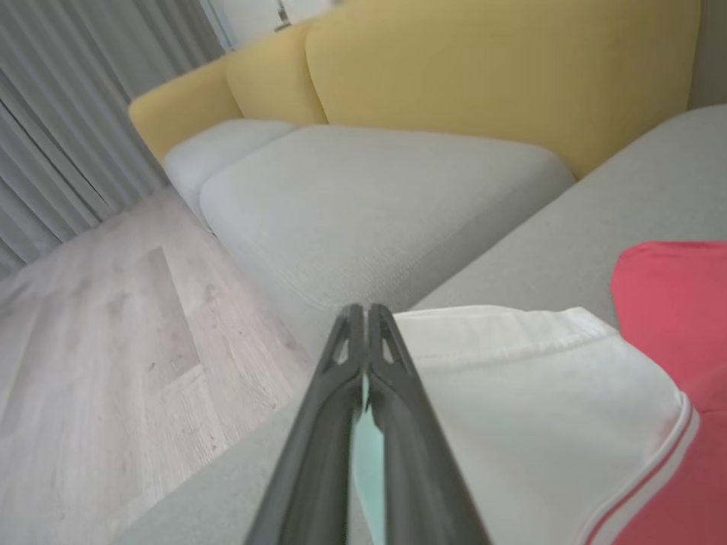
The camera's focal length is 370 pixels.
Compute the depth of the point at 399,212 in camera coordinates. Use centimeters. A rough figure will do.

64

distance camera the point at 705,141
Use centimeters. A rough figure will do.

49

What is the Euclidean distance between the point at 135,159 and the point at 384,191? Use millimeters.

3034

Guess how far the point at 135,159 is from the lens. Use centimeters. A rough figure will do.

298

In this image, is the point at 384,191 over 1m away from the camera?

no

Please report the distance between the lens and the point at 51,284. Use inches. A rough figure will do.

86

